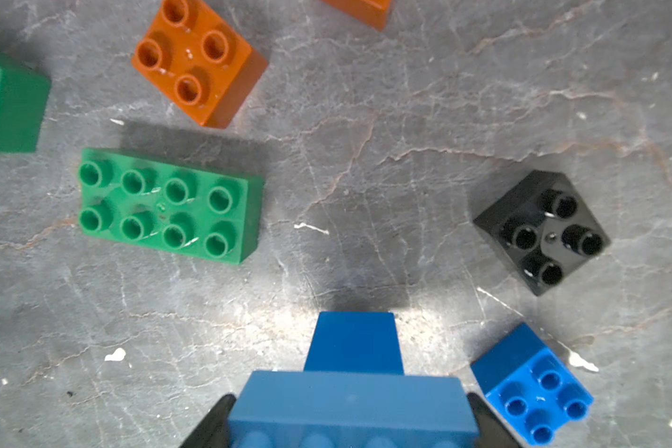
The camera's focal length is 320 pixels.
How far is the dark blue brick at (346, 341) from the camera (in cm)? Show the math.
Physical size ≈ 3.2 cm
Edge pixels: (312, 340), (399, 344)
Size in the image = √((399 - 312)² + (344 - 340)²) = 87 px
Distance = focal length × physical size / size in the image = 320 × 3.2 / 87 = 11.8 cm
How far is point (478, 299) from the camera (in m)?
0.14
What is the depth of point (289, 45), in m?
0.12
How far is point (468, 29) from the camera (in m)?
0.12
